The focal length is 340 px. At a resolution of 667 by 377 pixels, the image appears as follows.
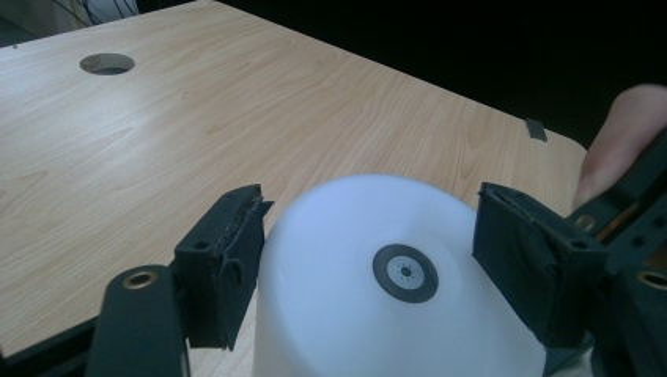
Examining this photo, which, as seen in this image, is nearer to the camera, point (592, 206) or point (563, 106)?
point (592, 206)

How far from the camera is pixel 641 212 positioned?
0.384 feet

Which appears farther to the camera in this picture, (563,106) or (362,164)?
(563,106)

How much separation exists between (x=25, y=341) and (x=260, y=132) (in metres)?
0.22

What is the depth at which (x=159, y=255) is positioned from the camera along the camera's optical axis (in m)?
0.22

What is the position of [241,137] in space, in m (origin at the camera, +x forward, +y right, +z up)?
(0.314, -0.085, 0.047)

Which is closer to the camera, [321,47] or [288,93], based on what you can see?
[288,93]

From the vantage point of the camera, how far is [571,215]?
0.407 feet

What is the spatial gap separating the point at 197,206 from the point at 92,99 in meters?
0.17

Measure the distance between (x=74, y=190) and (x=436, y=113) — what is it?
367 mm

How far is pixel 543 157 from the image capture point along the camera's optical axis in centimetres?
39.2

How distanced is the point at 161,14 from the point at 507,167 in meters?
0.49

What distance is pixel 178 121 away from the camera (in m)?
0.31

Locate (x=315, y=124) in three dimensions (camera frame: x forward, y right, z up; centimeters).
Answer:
(35.0, -1.9, 6.6)

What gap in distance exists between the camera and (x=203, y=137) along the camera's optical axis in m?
0.30

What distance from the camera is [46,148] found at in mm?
260

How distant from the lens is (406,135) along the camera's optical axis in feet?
1.21
